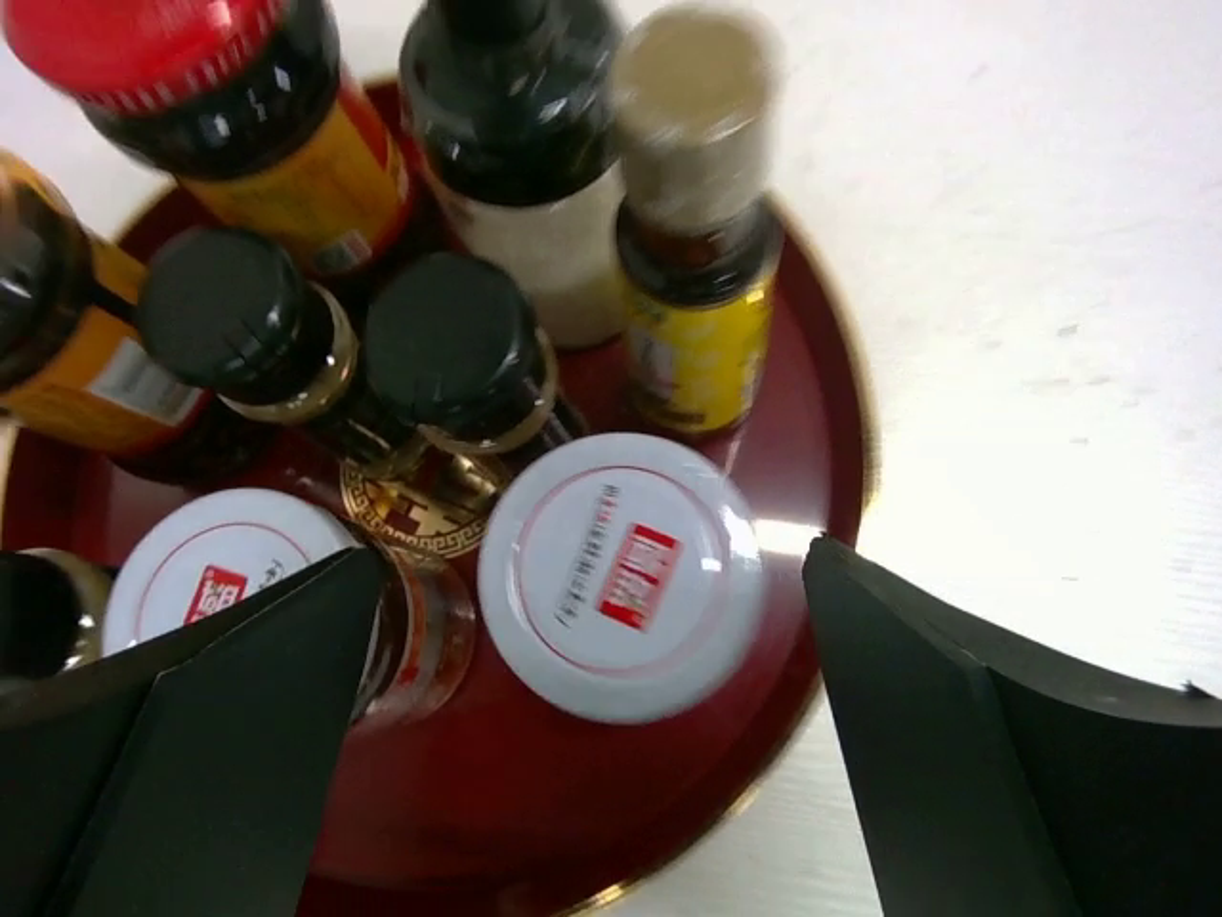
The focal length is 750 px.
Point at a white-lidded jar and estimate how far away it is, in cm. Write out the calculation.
Pixel: (621, 572)
Edges: (621, 434), (621, 723)
Apparent size = 723 − 434 = 289 px
Physical size ≈ 6.1 cm
Distance from the camera = focal length × physical size ÷ apparent size = 750 × 6.1 ÷ 289 = 15.8 cm
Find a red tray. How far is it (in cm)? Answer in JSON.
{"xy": [493, 807], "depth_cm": 24.1}
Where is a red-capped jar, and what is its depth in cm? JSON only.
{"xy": [226, 94], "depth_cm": 16.9}
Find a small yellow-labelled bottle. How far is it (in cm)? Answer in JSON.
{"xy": [697, 234], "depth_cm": 14.5}
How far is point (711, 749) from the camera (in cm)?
23.8
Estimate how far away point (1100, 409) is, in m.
0.26
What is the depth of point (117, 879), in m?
0.07
